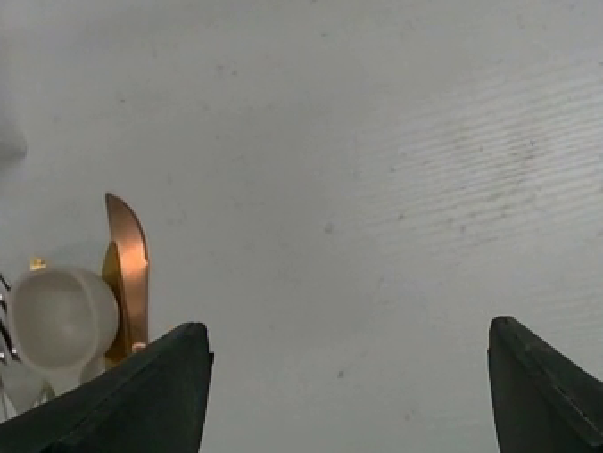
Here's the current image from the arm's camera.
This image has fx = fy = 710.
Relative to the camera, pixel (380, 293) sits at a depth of 30.6 cm.
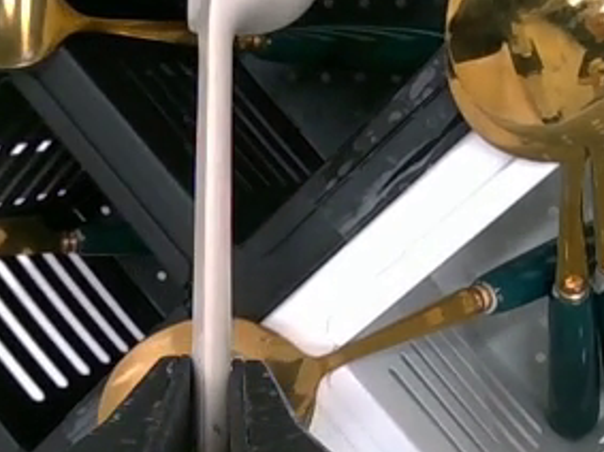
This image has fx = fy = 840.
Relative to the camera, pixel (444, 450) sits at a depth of 20.1 cm.
